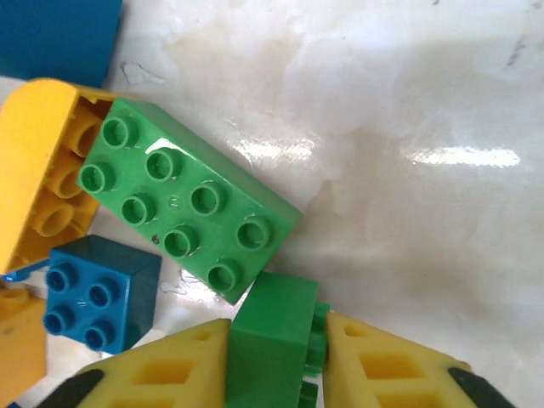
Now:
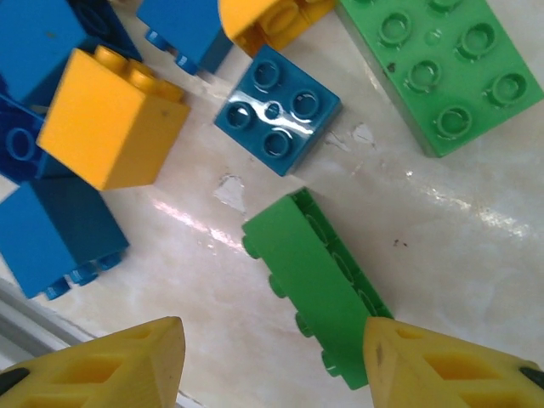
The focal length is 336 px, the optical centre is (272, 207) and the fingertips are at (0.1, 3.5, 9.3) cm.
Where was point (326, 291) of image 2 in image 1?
out of view
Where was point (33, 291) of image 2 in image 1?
out of view
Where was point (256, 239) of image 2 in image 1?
out of view
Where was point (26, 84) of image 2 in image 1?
out of view
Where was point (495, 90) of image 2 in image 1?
[240, 240]
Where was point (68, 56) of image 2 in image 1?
out of view
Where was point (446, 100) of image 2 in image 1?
[212, 254]
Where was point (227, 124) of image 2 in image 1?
[53, 332]
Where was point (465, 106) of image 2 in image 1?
[222, 262]
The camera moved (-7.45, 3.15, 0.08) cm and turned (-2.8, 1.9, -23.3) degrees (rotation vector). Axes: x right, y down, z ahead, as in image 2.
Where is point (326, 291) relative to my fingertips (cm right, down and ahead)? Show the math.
Same point in image 1: out of view, so can't triangulate
Estimated depth: about 10.2 cm
Right of the camera = (x - centre x) * depth / focal length = (326 - 272) * 10.2 / 336 = 1.6 cm
Down from the camera = (y - centre y) * depth / focal length = (291 - 207) * 10.2 / 336 = 2.5 cm
From the fingertips = (right, down, depth) - fingertips = (1.6, 2.5, 10.2) - (0.1, 3.5, 9.3) = (1.5, -1.0, 0.9) cm
Between the fingers? maybe
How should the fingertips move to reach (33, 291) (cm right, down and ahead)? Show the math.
Same point in image 1: out of view, so can't triangulate
Estimated depth: about 13.4 cm
Right of the camera: about -9.7 cm
Down from the camera: about 3.4 cm
From the fingertips = (right, down, depth) - fingertips = (-9.7, 3.4, 13.4) - (0.1, 3.5, 9.3) = (-9.8, -0.1, 4.1) cm
Between the fingers? no
